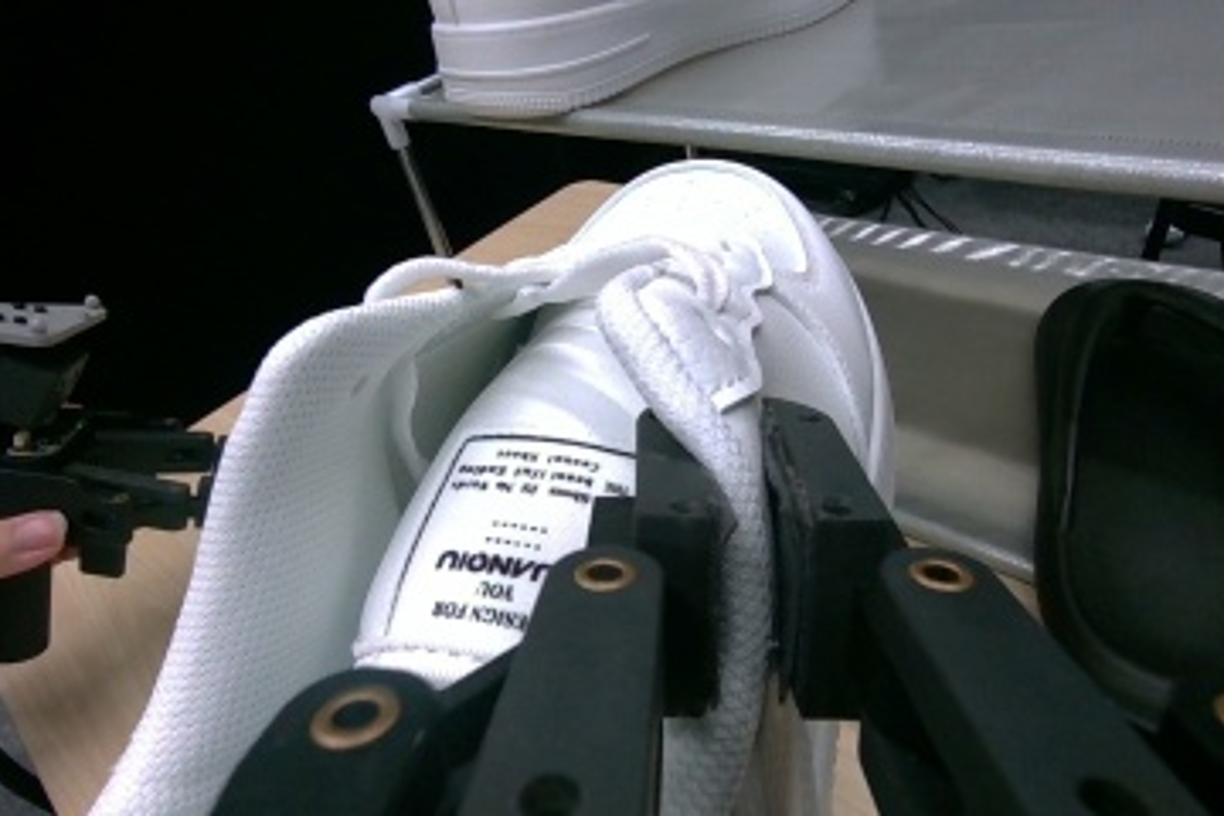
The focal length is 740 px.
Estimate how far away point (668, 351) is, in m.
0.094
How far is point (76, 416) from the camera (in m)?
0.333
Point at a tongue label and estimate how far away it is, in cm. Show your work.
Location: (511, 515)
Edges: (455, 650), (560, 440)
Apparent span = √((560 − 455)² + (650 − 440)²) = 235 px
Physical span ≈ 3.1 cm
Distance from the camera = focal length × physical span / apparent span = 740 × 3.1 / 235 = 9.8 cm
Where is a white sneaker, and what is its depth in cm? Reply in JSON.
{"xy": [705, 314], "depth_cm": 11.0}
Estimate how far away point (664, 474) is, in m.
0.085
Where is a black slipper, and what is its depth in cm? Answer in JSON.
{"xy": [1181, 535], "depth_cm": 28.8}
